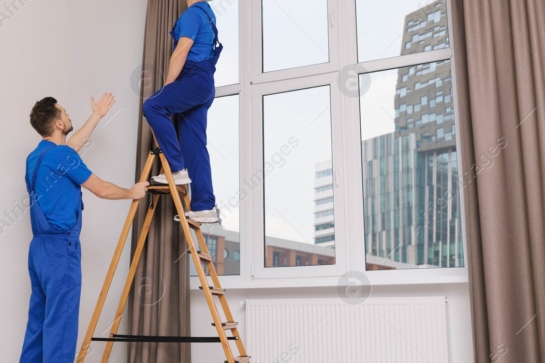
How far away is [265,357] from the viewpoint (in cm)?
333

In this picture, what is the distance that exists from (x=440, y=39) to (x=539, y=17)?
67 cm

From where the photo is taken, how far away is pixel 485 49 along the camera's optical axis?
2932 millimetres

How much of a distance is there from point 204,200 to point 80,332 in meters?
1.14

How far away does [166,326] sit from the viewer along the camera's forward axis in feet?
10.9

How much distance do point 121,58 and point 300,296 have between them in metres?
2.04

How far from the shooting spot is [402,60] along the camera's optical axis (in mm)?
3480

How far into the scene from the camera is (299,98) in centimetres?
374

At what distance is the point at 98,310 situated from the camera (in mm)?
3004

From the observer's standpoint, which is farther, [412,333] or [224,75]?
[224,75]

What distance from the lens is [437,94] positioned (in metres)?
3.41

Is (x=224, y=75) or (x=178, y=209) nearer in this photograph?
(x=178, y=209)

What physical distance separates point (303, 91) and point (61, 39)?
156 centimetres

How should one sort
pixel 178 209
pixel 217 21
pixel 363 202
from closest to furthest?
pixel 178 209, pixel 363 202, pixel 217 21

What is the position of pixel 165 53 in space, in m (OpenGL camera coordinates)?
(-0.71, 0.86, -3.71)

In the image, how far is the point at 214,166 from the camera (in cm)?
388

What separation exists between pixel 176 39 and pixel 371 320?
1918 mm

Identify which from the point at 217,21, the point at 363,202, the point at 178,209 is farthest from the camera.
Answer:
the point at 217,21

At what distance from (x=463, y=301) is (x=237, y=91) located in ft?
6.46

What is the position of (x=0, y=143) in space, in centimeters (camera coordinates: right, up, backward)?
(-143, 20, -288)

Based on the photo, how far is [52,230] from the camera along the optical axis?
8.47 ft

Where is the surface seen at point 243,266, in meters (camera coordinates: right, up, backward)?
(-0.19, -0.55, -3.60)

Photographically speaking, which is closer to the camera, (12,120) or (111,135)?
(12,120)
